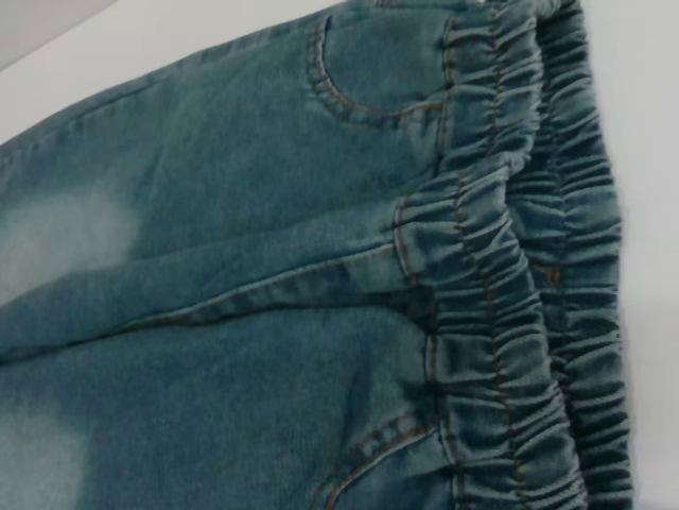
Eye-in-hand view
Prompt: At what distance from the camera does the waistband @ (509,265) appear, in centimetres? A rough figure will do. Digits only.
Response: 22

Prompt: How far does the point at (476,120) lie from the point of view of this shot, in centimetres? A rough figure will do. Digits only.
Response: 26

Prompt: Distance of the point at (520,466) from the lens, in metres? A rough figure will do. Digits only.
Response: 0.20

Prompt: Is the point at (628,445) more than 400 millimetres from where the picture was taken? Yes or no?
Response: no

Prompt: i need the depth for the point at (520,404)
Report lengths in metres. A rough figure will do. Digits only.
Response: 0.20

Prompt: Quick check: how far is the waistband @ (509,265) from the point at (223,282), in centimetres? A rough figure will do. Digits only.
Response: 12

